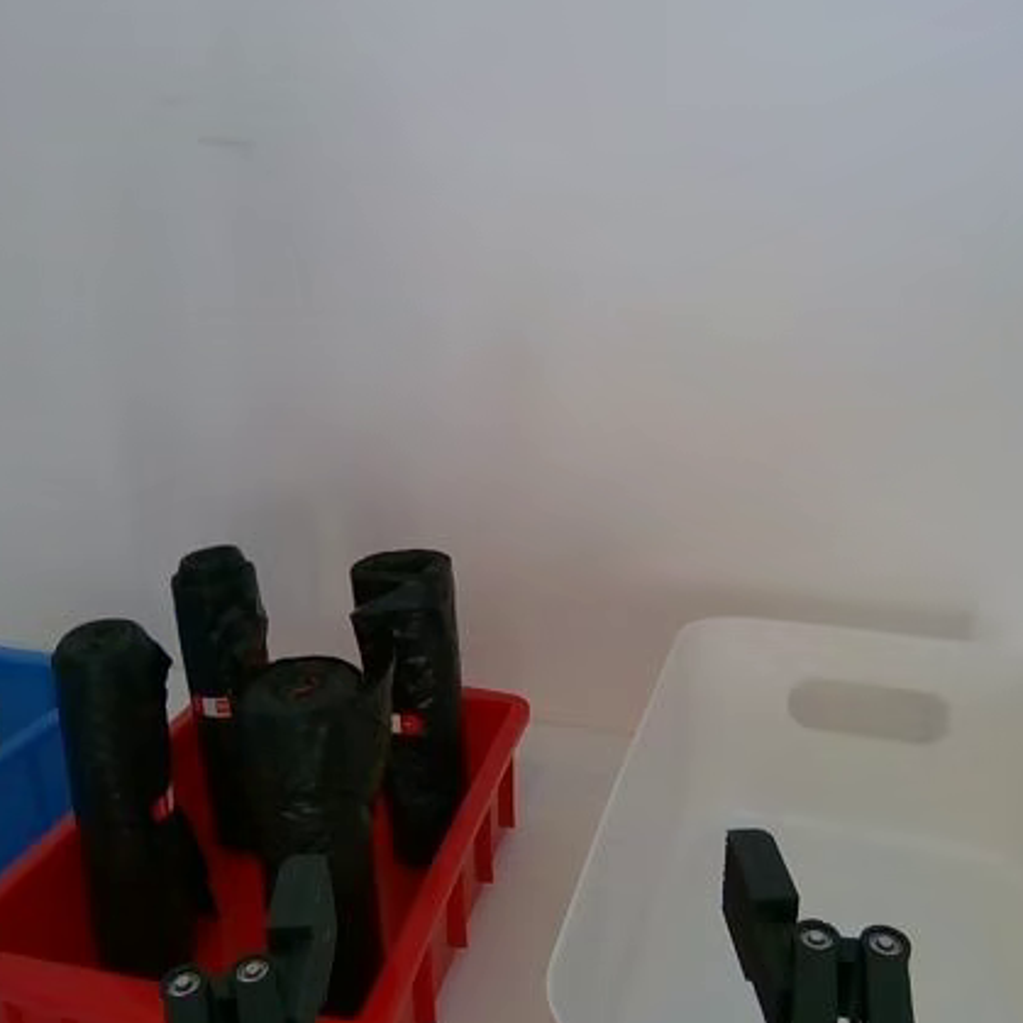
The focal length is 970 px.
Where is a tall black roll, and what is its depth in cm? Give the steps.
Location: (145, 865)
Edges: (75, 807), (169, 791)
Size in the image = √((169 − 75)² + (807 − 791)²) = 95 px
Real size ≈ 3.6 cm
Distance from the camera = focal length × real size ÷ size in the image = 970 × 3.6 ÷ 95 = 36.8 cm
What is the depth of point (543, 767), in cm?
58.4
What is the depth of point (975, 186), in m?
0.454
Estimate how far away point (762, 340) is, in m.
0.508
